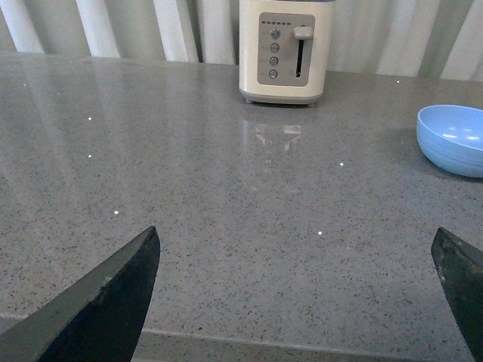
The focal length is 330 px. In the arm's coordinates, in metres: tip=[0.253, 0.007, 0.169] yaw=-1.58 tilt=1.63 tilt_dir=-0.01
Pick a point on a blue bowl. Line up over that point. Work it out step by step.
Blue bowl: pixel (447, 140)
Spot straight below the gripper: below the image
Gap right in the image ≈ 0.205 m
Gap up in the image ≈ 0.264 m
Image right, in the arm's axes = (cos(yaw), sin(yaw)) = (cos(-1.58), sin(-1.58)) = (-0.009, -1.000)
Image up, in the arm's axes = (-sin(yaw), cos(yaw)) = (1.000, -0.009)
Move = gap right * image right + gap up * image up = 0.205 * (-0.009, -1.000) + 0.264 * (1.000, -0.009) = (0.262, -0.207) m
New position = tip + move = (0.253, 0.007) + (0.262, -0.207) = (0.515, -0.200) m
Distance to move = sqrt(0.262^2 + (-0.207)^2) = 0.334 m
Lined up already (within 0.02 m)? 0.334 >= 0.02, so no
